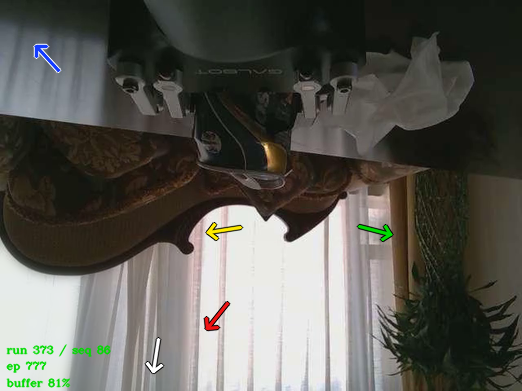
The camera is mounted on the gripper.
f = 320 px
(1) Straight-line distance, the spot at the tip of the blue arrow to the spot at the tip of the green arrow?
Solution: 2.68 m
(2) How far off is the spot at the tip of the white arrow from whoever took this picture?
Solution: 1.95 m
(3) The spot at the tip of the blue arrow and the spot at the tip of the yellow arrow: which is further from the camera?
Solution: the spot at the tip of the yellow arrow
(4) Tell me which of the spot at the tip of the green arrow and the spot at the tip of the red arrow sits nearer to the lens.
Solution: the spot at the tip of the red arrow
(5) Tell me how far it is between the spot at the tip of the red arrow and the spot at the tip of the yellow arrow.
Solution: 0.63 m
